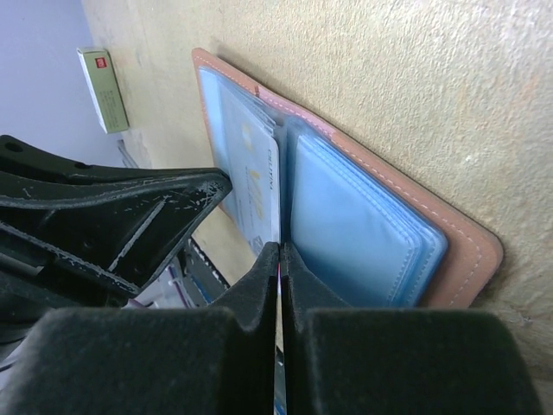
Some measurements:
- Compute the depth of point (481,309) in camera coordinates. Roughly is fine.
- About 8 centimetres.
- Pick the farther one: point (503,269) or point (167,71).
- Point (167,71).
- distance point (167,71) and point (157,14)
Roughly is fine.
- About 4 centimetres.
